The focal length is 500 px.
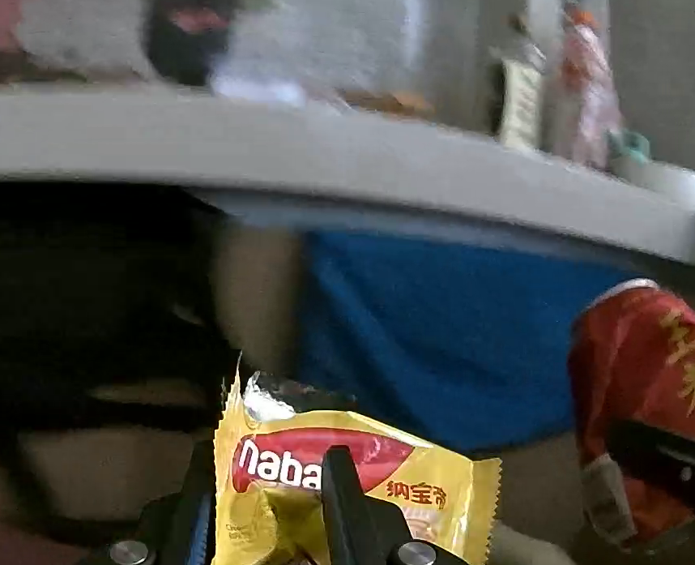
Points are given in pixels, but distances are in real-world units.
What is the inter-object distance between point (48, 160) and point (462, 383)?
1.106 feet

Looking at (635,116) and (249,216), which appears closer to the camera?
(249,216)

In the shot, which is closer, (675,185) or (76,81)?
(675,185)

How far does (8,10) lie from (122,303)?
2.491ft

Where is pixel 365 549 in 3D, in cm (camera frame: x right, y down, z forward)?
(0.4, 4.6, 7.8)

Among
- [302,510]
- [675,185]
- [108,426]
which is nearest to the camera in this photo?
[302,510]

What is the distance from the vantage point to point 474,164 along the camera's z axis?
0.328 m

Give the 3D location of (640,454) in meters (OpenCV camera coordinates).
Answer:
(0.113, 0.060, 0.157)

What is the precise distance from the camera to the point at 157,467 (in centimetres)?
34.3

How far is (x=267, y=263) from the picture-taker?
1.072ft

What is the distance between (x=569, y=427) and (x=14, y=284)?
19.46 inches

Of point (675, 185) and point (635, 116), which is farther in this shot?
point (635, 116)

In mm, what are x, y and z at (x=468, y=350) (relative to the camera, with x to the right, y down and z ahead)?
(96, 52, 383)

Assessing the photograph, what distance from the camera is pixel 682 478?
0.142 metres

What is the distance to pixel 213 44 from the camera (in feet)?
2.551

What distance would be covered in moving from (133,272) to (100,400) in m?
0.101

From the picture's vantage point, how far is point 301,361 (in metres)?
0.346

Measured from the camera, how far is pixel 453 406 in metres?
0.392

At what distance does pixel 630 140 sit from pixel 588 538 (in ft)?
1.869

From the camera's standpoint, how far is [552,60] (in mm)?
673

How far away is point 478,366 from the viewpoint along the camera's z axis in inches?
15.34

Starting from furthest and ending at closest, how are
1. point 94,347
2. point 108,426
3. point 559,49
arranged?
point 559,49
point 108,426
point 94,347
